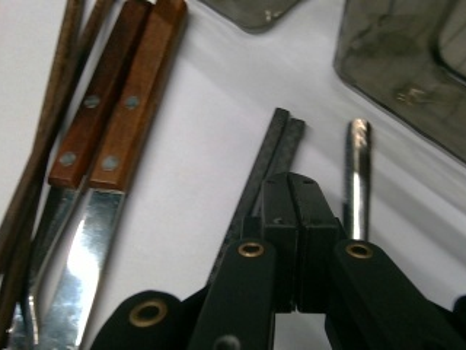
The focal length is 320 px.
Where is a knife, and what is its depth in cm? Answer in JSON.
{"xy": [64, 323], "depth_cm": 10.4}
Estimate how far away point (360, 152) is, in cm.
11.9
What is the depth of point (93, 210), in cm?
11.8
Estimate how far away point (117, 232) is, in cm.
11.8
